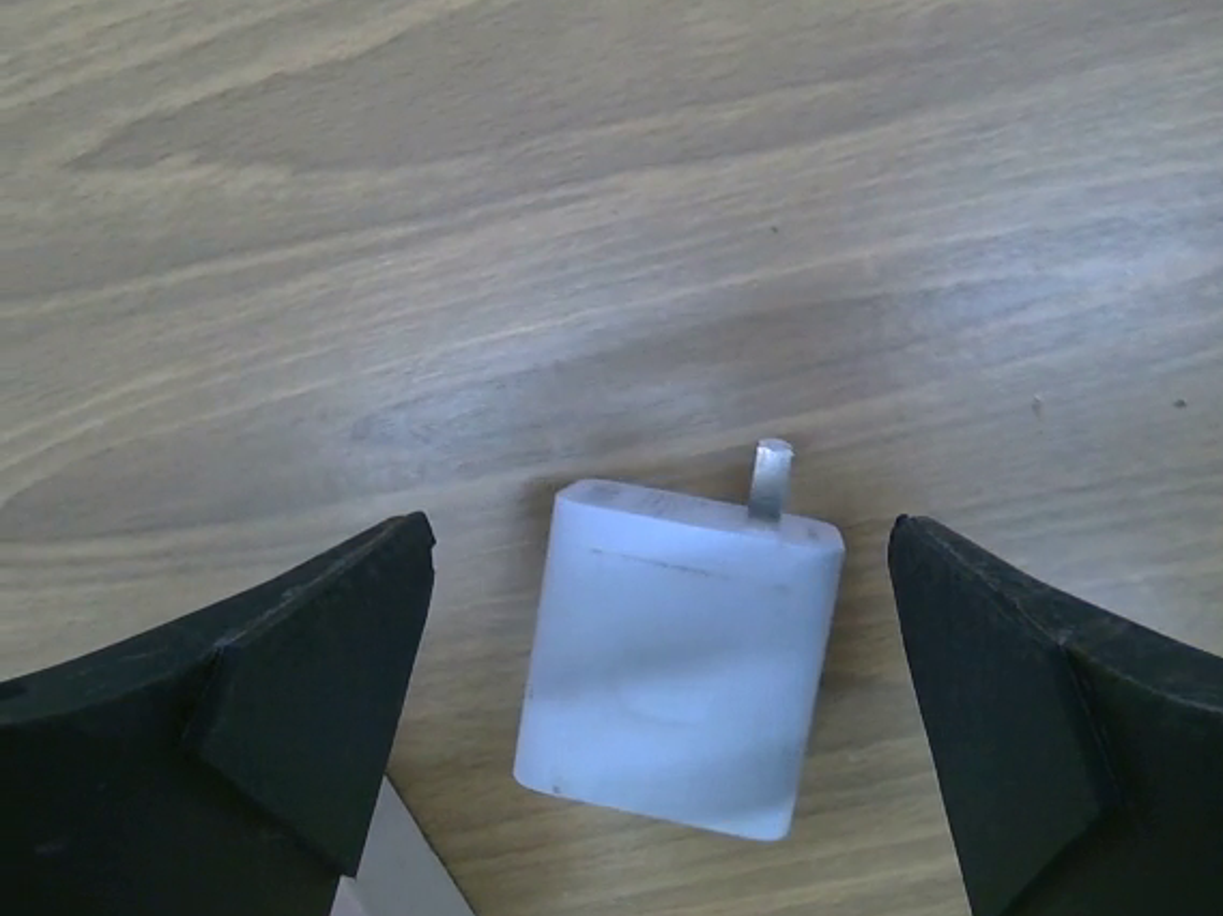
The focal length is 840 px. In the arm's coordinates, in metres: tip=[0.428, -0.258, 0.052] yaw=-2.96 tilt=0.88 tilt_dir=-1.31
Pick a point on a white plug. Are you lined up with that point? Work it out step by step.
White plug: pixel (684, 605)
Going straight down, the gripper lands at: (661, 531)
Gap right in the picture ≈ 0.004 m
Gap up in the picture ≈ -0.013 m
Picture right, in the arm's axes = (cos(yaw), sin(yaw)) = (cos(-2.96), sin(-2.96)) = (-0.984, -0.181)
Picture up, in the arm's axes = (-sin(yaw), cos(yaw)) = (0.181, -0.984)
Move = gap right × picture right + gap up × picture up = 0.004 × (-0.984, -0.181) + (-0.013) × (0.181, -0.984) = (-0.006, 0.012) m
Target = tip + move = (0.428, -0.258) + (-0.006, 0.012) = (0.422, -0.246) m
Length of the move = √((-0.006)² + 0.012²) = 0.013 m
Lined up (within 0.02 m)? 0.013 < 0.02, so yes
